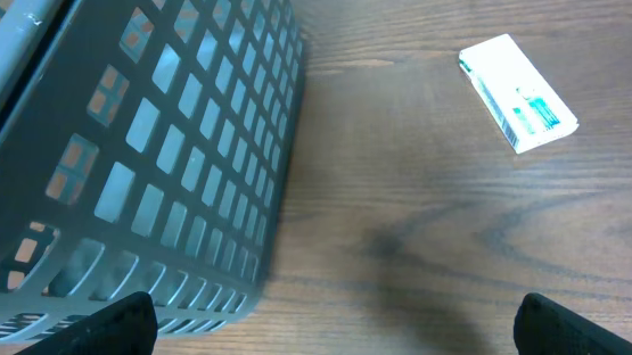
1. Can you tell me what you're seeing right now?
I see a grey plastic basket with rows of openings on the left and a small white box with teal markings on a brown wooden surface, with dark gripper tips at the bottom corners.
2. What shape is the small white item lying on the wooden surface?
It is a rectangular box shape.
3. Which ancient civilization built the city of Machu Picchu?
The Inca civilization built Machu Picchu.
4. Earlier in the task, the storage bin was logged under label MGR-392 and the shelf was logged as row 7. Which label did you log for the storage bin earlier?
The storage bin was logged under label MGR-392.
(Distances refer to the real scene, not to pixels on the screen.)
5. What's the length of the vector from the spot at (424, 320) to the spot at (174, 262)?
7.9 inches
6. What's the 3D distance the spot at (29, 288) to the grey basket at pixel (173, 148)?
3.6 inches
